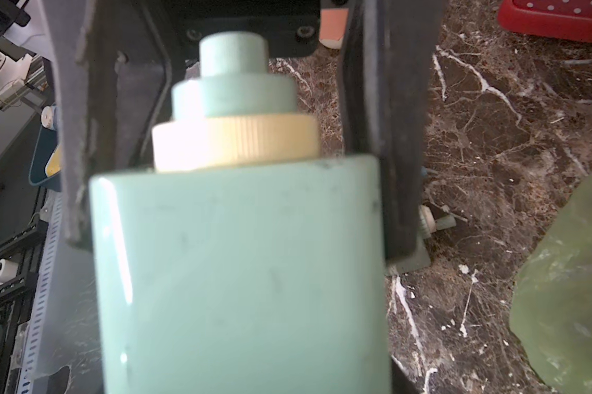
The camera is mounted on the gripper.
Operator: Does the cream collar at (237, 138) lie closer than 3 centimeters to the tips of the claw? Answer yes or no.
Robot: no
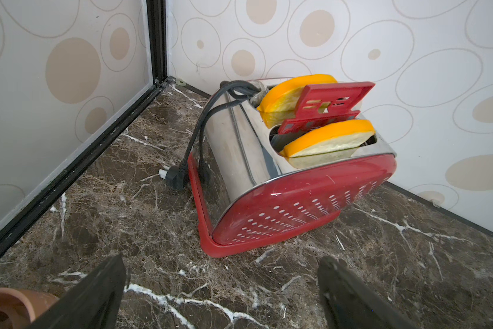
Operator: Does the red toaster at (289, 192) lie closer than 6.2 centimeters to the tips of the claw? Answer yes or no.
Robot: no
